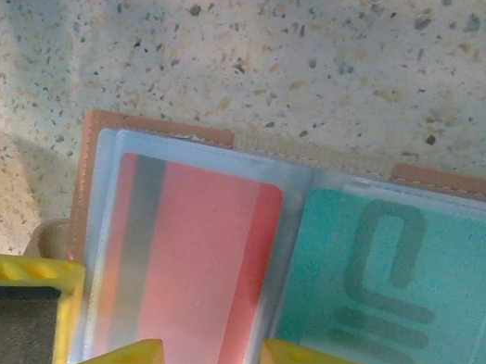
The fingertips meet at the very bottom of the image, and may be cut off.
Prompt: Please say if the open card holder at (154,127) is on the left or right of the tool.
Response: left

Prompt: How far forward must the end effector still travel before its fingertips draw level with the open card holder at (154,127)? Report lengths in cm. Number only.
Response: 5.4

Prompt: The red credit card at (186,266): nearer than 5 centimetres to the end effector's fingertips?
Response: yes

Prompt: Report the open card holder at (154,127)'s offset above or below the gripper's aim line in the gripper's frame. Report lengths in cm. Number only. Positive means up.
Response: 4.7

